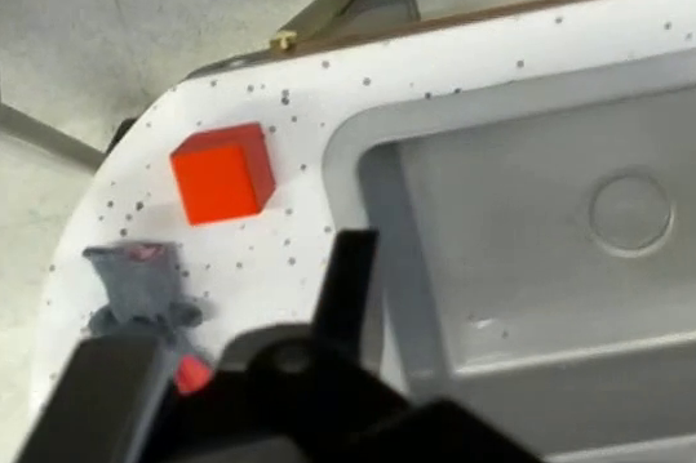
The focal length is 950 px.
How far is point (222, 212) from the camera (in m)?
0.362
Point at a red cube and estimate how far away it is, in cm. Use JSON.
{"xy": [222, 174], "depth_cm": 35.7}
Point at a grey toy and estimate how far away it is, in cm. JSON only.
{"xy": [141, 288], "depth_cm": 38.2}
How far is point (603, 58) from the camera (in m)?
0.365
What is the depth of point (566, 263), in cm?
46.6
